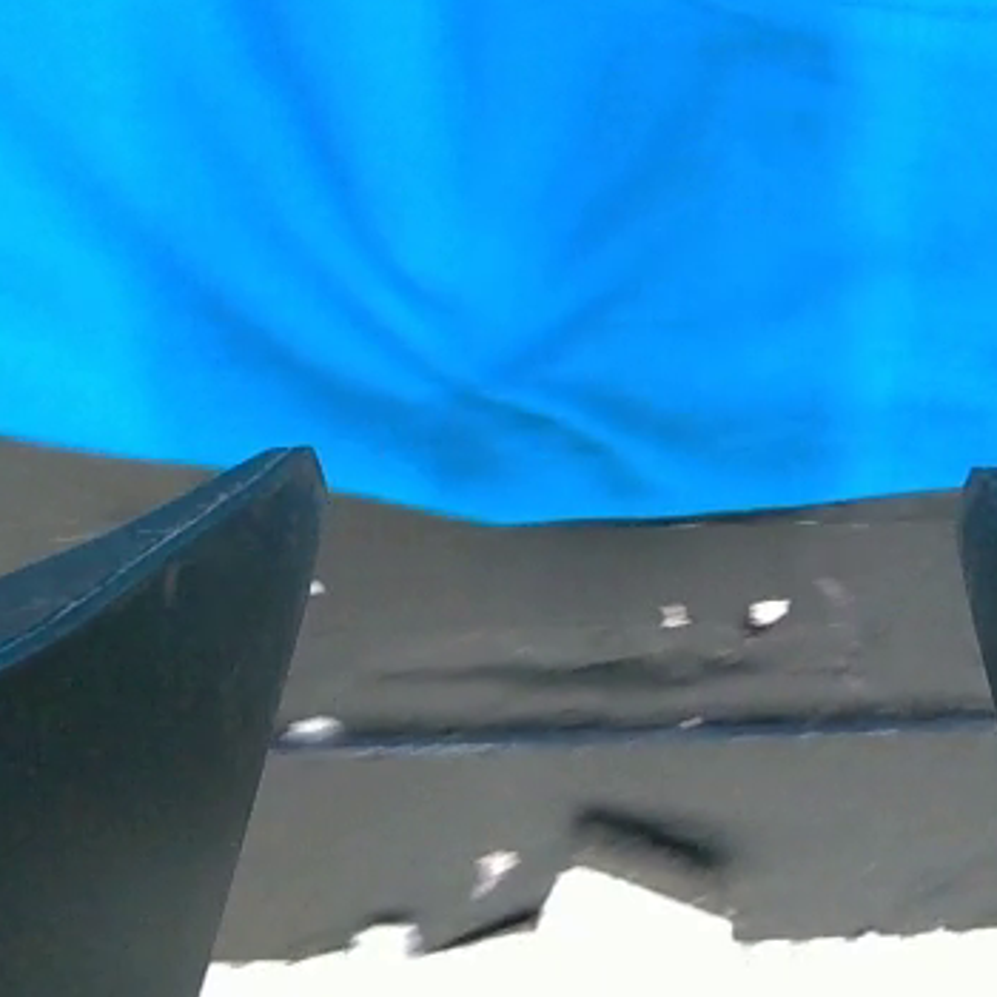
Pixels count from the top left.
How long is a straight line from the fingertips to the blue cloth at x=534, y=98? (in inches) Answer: 2.7in
